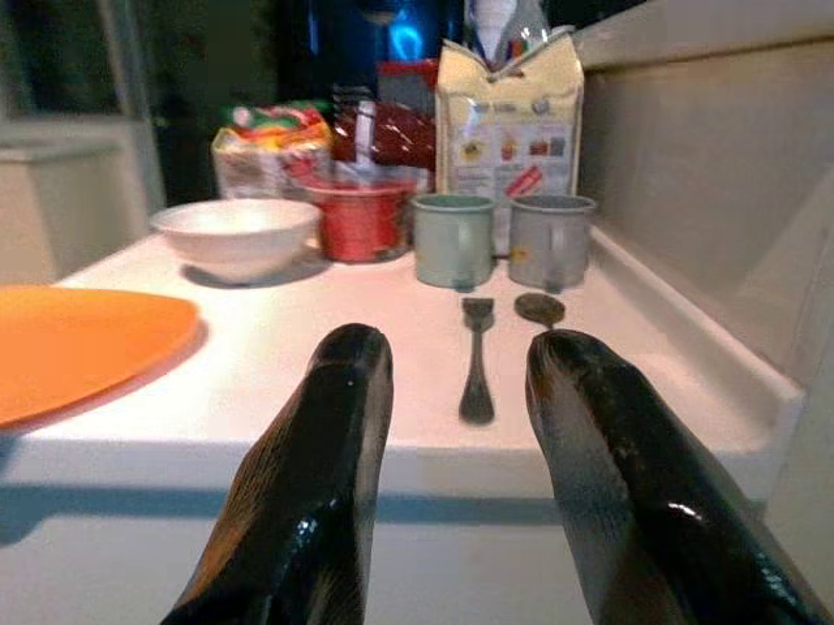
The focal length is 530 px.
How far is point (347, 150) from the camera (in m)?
0.64
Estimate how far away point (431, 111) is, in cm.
66.3
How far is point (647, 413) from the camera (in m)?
0.07
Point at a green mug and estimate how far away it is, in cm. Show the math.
Location: (452, 224)
Opposite edges: (415, 242), (491, 242)
Span in the image = 491 - 415 = 76 px
True span: about 7.4 cm
Distance from the camera = focal length * true span / span in the image = 530 * 7.4 / 76 = 51.6 cm
